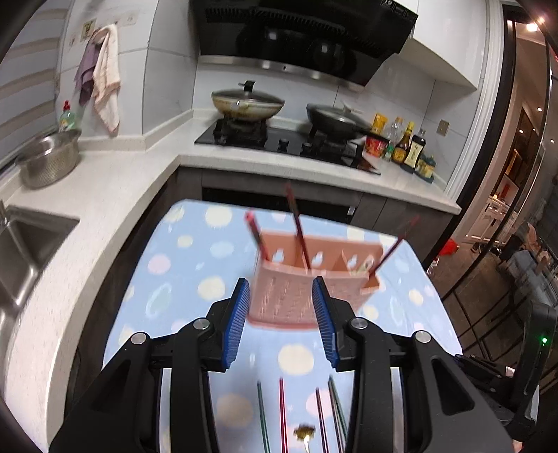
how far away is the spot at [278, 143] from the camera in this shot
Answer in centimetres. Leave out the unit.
79
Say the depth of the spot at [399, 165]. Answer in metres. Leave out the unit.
1.10
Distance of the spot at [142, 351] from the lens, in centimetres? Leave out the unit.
6
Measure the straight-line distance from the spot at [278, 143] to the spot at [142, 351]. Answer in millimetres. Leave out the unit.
818
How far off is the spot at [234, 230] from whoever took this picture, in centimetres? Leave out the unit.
46
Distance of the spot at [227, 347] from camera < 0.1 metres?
Yes
